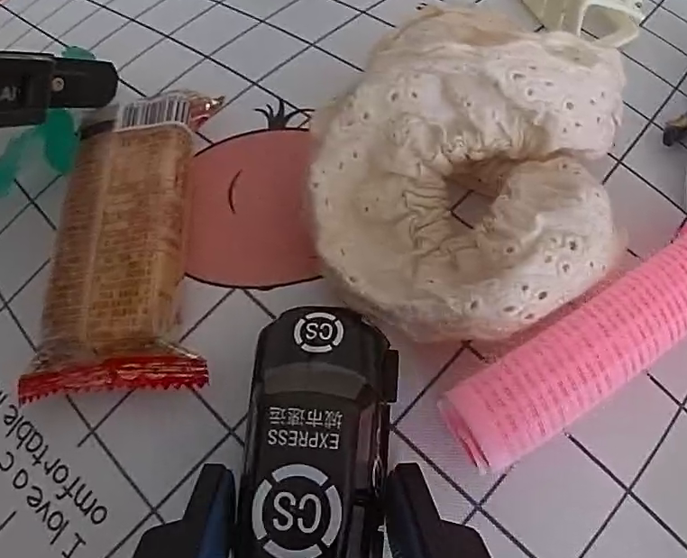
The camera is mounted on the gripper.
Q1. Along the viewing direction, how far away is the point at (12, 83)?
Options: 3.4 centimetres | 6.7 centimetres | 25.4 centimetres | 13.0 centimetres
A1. 13.0 centimetres

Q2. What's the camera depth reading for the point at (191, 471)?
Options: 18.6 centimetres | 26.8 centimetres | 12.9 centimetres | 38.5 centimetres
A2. 12.9 centimetres

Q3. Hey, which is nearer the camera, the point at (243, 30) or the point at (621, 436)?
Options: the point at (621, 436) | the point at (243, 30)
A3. the point at (621, 436)

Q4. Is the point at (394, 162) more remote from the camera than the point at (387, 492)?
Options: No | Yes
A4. Yes

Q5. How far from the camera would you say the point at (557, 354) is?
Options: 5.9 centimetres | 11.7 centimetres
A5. 11.7 centimetres

